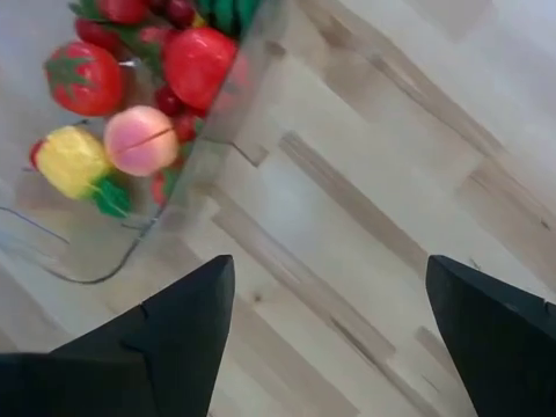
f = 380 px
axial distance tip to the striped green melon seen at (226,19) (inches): 7.6
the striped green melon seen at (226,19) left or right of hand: left
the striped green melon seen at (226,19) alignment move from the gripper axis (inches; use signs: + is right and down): (-2.6, -3.4)
